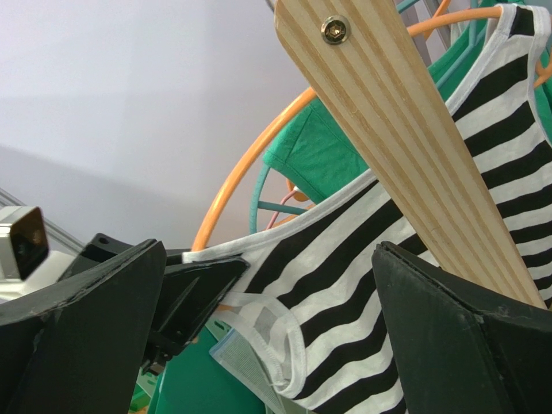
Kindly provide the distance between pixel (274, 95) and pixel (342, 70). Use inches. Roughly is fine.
29 inches
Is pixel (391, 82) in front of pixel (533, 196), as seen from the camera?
Yep
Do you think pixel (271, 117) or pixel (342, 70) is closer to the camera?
Pixel (342, 70)
